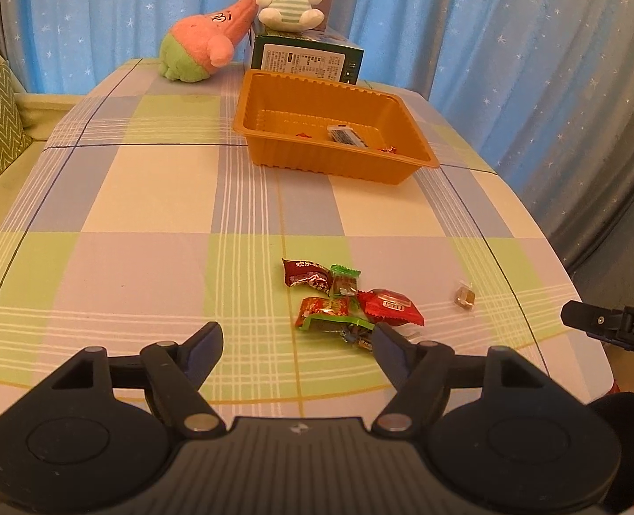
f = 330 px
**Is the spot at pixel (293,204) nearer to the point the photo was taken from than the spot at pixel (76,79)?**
yes

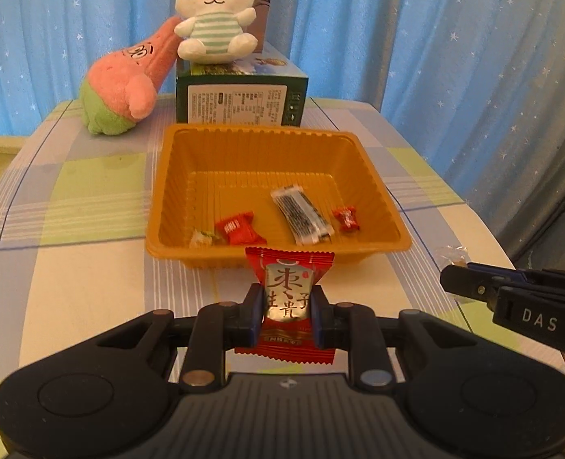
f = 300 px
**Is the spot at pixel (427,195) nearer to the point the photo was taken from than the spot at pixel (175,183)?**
no

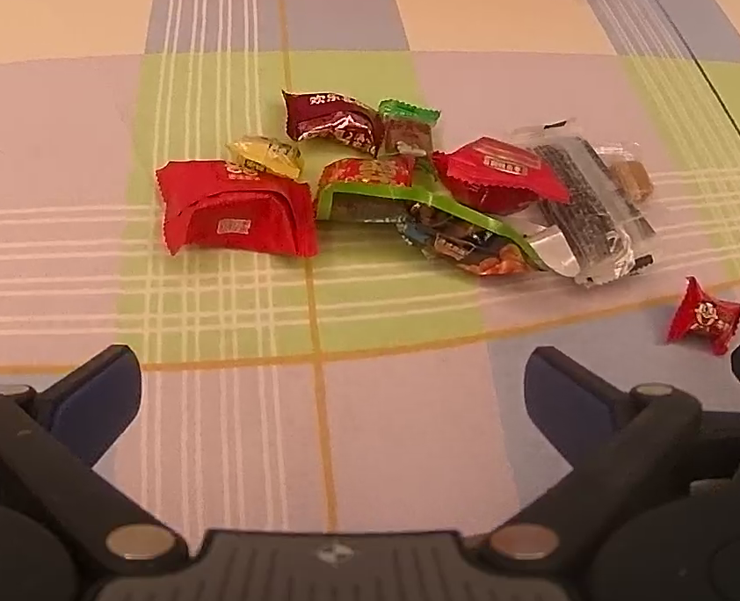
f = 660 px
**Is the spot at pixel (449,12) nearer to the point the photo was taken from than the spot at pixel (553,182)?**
no

